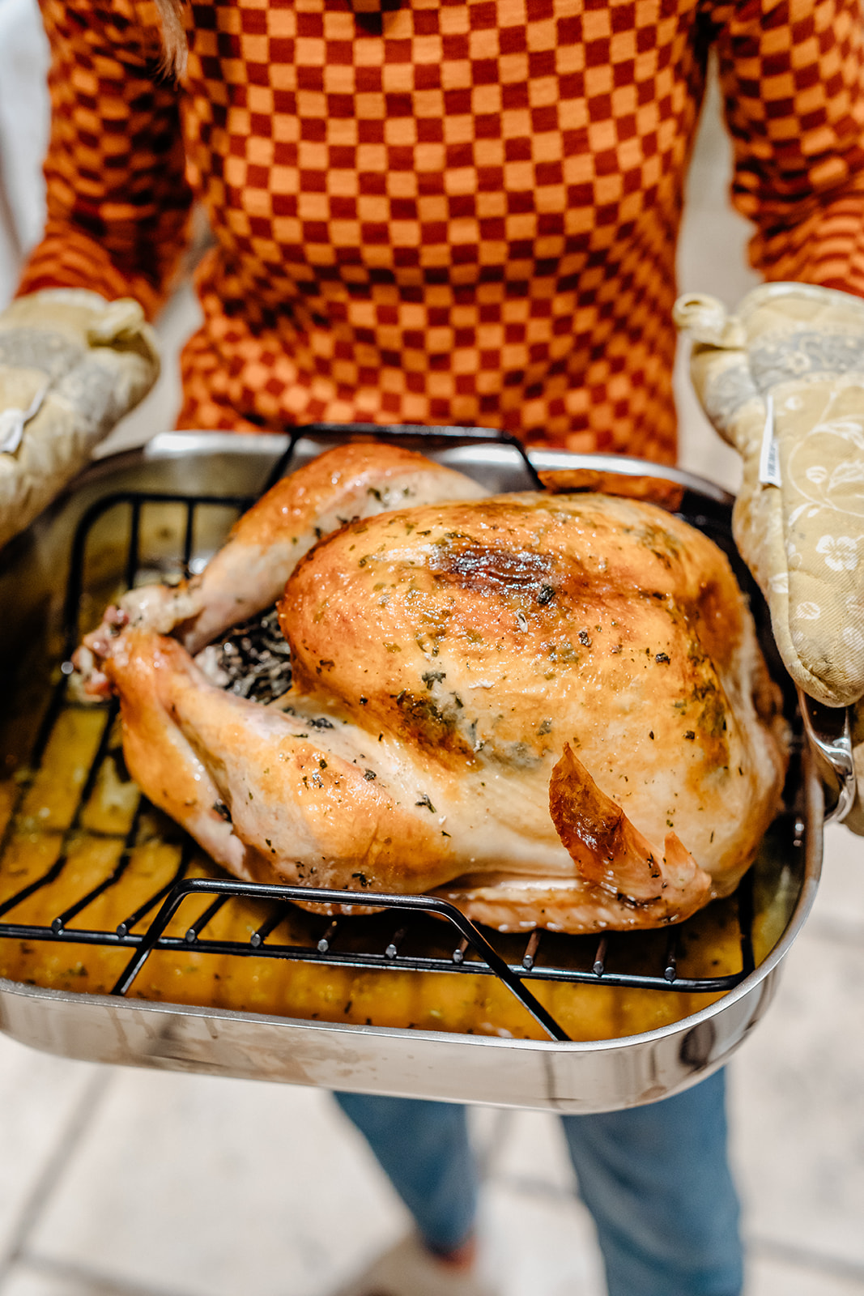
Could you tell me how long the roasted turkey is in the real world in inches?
roughly 14.2 inches
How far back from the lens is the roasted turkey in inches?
roughly 32.8 inches
